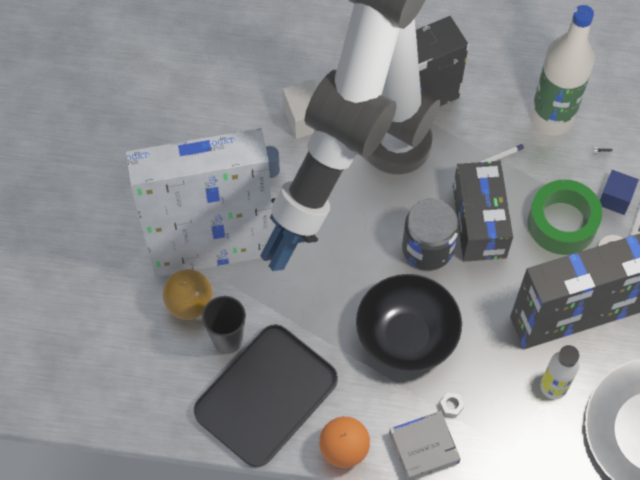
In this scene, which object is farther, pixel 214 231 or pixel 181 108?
pixel 181 108

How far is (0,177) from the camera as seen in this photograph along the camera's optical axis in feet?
7.299

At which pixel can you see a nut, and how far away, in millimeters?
[452,398], 2049 millimeters

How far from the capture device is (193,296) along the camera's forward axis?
81.03 inches

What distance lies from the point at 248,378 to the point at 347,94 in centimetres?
53.2

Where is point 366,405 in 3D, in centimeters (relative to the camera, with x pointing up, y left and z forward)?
(-25.4, -7.1, 205.5)

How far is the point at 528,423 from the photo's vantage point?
204.3 cm

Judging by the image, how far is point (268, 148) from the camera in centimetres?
218.6

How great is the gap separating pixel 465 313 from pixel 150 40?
738 millimetres

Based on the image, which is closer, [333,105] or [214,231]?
[333,105]

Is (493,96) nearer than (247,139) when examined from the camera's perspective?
No

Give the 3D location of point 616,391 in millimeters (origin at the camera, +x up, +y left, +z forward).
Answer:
(-233, -455, 2053)

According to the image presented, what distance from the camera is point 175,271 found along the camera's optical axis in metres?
2.142

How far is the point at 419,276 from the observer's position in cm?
209.4

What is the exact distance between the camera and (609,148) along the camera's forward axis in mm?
2241

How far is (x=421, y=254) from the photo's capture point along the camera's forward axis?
209.9cm

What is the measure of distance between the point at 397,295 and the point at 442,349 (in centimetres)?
11.4

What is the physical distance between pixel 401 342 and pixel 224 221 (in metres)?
0.340
